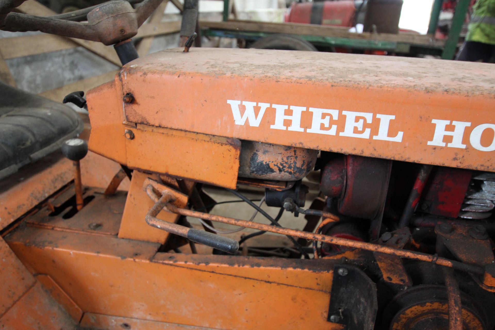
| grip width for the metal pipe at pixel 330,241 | 1.2 centimetres |
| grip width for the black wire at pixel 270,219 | 0.7 centimetres |
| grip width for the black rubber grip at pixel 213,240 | 2.0 centimetres |
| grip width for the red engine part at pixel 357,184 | 11.0 centimetres |
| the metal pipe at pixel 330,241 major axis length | 50.1 centimetres |
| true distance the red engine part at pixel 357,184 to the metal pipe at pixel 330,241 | 9.9 centimetres |
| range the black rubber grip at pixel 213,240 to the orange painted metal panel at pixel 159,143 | 20.1 centimetres |
